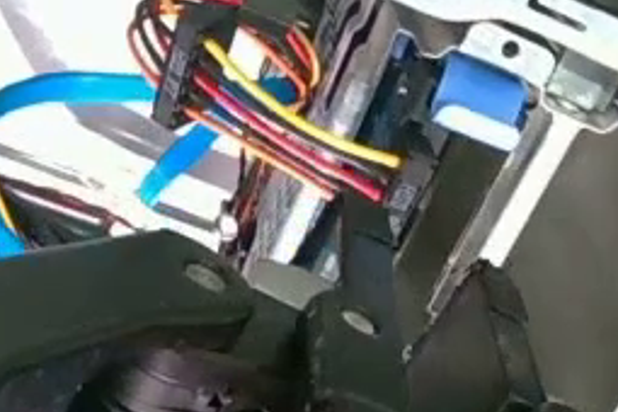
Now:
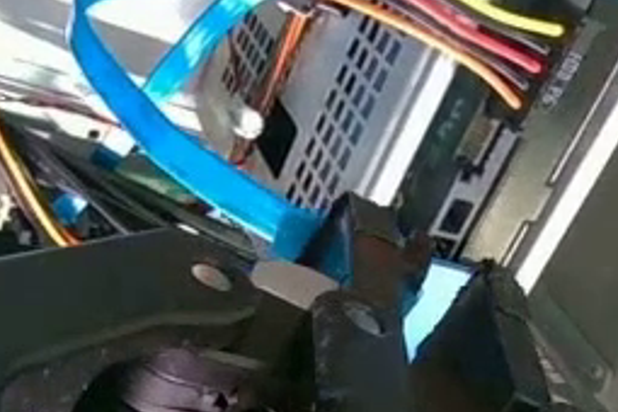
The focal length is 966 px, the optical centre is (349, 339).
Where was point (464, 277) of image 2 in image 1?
hidden
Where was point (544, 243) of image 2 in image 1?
hidden
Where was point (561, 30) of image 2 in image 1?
[397, 161]
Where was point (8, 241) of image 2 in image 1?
hidden
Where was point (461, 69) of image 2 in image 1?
[333, 191]
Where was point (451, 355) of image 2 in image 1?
moved
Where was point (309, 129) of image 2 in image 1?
[258, 237]
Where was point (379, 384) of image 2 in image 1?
on the gripper
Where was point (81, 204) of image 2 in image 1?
hidden
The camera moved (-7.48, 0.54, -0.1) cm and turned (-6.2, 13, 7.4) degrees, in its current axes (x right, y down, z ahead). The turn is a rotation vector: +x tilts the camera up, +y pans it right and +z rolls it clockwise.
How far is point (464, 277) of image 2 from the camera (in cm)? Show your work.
Same point in image 1: hidden, so can't triangulate
Estimated depth ≈ 20.2 cm
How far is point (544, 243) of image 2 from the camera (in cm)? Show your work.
Same point in image 1: hidden, so can't triangulate
Estimated depth ≈ 21.0 cm
